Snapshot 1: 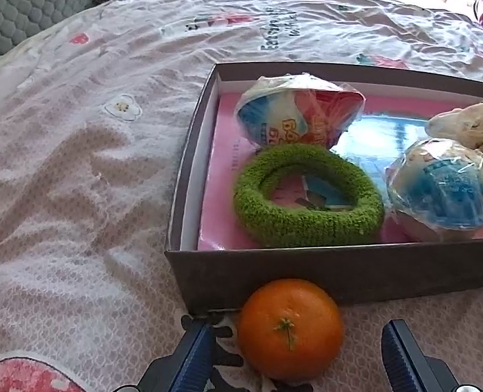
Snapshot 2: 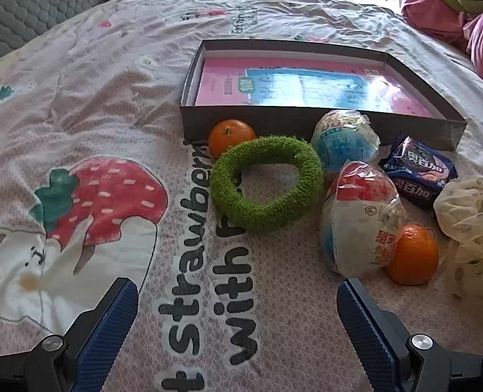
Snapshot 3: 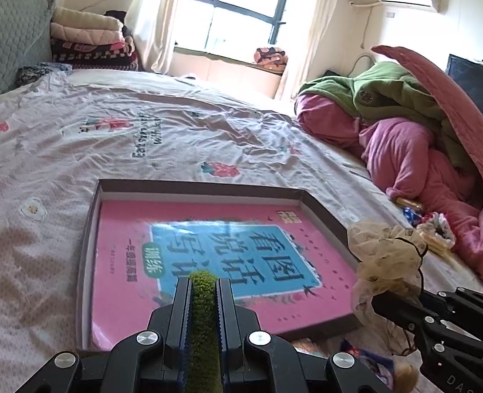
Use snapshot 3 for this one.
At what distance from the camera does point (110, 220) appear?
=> 10.8 inches
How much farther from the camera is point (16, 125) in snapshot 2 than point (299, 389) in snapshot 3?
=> 8.7 inches
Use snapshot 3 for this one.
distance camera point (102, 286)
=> 7.7 inches
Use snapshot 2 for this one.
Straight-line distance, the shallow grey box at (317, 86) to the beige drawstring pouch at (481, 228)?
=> 10.5 inches
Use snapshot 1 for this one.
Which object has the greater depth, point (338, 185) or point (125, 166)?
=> Point (125, 166)
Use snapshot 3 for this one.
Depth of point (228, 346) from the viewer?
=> 2.8 inches
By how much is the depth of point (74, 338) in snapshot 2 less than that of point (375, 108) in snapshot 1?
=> 8.5 inches
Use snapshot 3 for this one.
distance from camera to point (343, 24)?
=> 108.1 inches
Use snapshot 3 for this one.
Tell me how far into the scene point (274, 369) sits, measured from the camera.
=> 2.3 inches
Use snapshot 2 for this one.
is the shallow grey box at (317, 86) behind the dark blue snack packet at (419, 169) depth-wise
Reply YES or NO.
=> YES
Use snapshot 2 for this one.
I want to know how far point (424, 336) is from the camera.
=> 2.7 inches
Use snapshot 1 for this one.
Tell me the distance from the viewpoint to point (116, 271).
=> 6.3 inches
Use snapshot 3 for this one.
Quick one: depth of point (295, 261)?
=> 11.8 inches
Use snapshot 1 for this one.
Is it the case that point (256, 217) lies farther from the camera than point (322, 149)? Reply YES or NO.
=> NO
